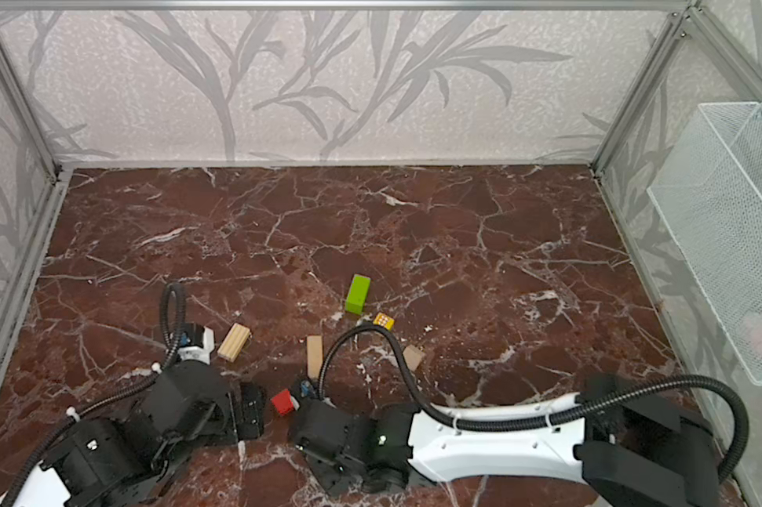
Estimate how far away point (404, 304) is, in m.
1.027
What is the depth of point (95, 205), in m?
1.179
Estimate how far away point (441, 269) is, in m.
1.080
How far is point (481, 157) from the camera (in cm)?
128.4
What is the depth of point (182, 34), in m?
1.043
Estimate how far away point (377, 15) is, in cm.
102.4
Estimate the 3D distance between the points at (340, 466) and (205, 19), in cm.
76.3
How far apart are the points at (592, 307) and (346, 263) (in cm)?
44.3
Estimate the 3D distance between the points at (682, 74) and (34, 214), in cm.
128.7
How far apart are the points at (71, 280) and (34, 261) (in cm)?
10.9
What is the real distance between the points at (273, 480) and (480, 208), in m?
0.657
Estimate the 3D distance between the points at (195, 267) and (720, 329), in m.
0.823
